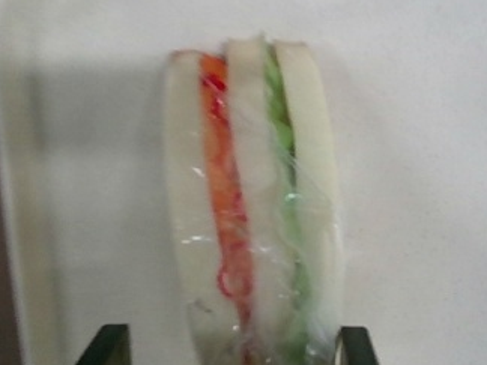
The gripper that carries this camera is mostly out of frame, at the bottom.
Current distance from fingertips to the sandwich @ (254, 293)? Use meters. roughly 0.022 m
